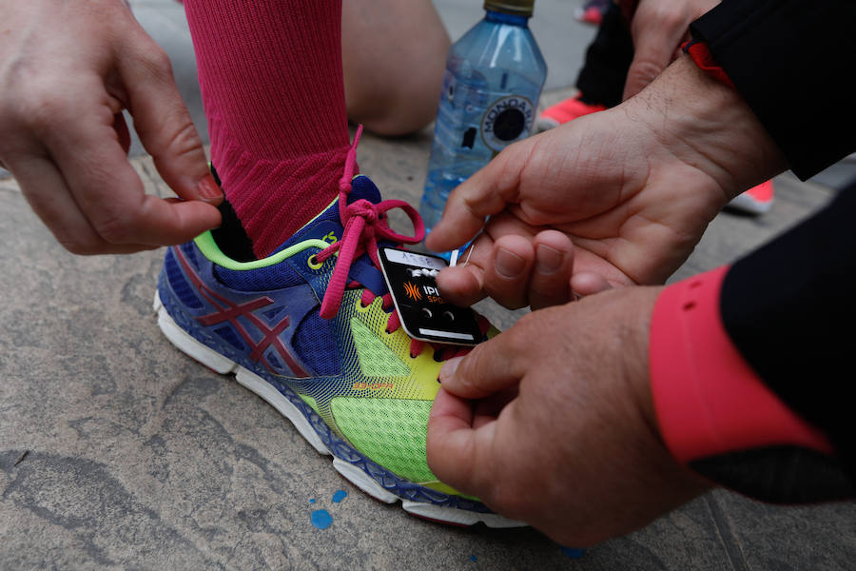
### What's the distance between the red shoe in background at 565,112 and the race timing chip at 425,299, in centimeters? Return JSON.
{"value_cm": 48.9}

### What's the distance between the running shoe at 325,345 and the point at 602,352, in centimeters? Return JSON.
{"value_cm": 16.2}

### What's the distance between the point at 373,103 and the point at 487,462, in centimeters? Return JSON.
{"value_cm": 49.8}

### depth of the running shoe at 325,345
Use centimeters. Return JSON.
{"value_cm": 35.7}

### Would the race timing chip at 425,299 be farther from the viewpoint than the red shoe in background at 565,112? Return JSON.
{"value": false}

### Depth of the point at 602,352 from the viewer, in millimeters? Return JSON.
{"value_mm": 242}

